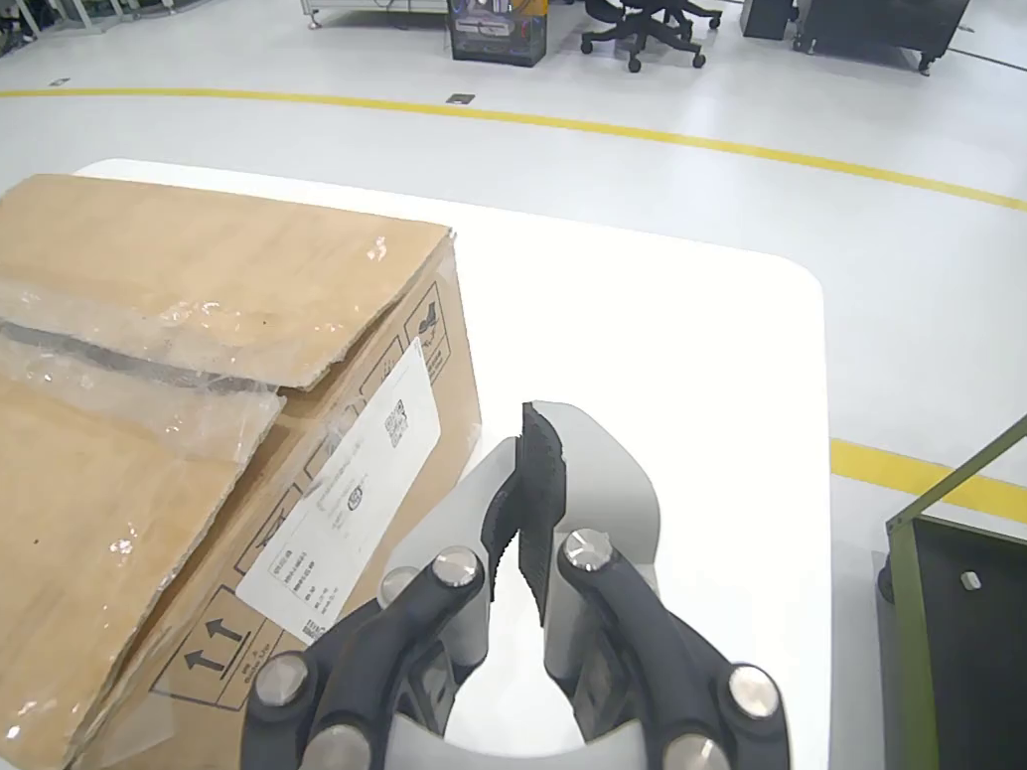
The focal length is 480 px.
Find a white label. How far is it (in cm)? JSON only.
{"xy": [304, 573], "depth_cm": 19.1}
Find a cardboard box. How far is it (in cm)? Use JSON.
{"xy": [136, 373], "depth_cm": 17.4}
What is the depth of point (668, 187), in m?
1.703
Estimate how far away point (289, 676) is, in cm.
7.1
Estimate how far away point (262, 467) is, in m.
0.164
